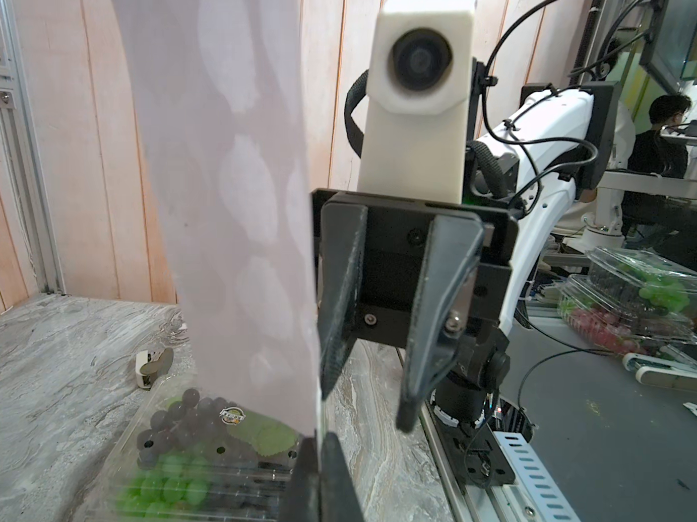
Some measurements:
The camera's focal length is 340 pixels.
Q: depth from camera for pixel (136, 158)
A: Somewhere near 62.5 cm.
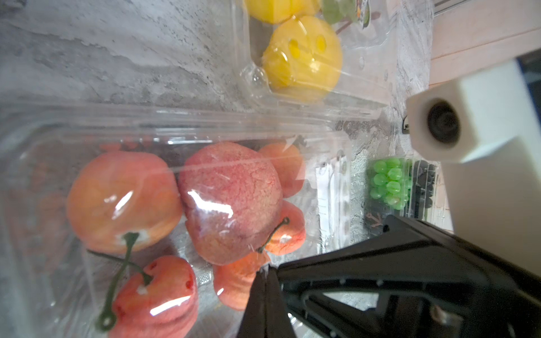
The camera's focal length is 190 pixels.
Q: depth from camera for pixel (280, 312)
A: Somewhere near 6.8 cm.
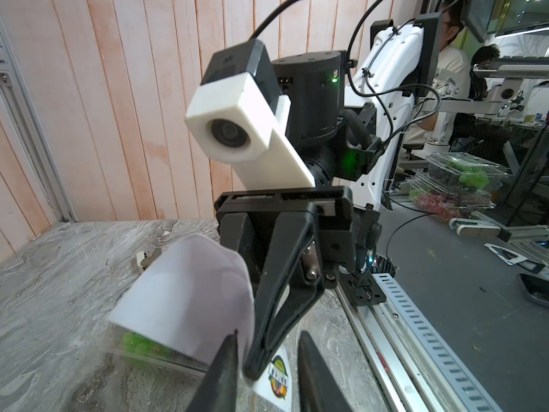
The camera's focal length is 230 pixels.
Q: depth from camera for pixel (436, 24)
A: Somewhere near 34.4 cm.
